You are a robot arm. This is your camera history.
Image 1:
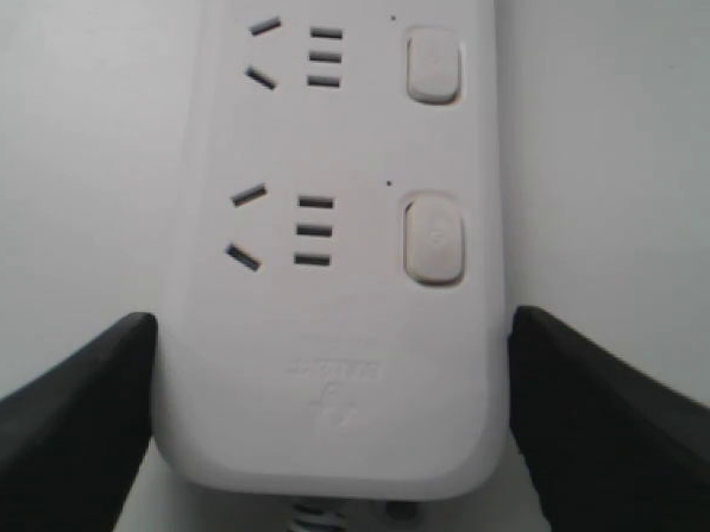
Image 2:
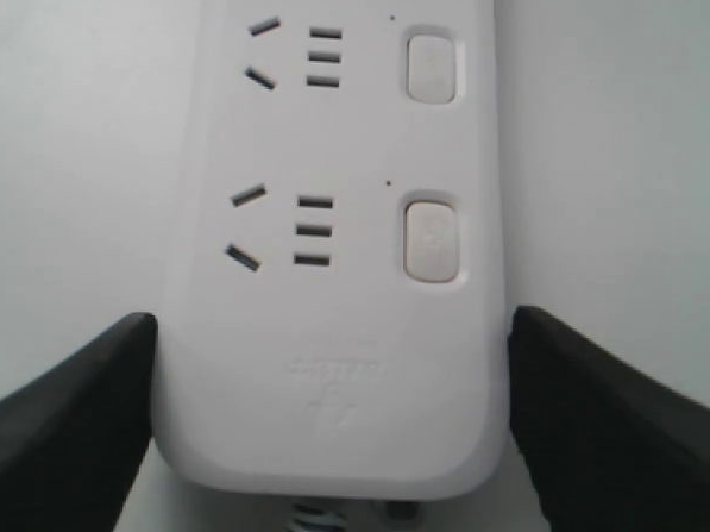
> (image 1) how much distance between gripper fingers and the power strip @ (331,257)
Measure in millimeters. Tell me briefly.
It's 25mm.
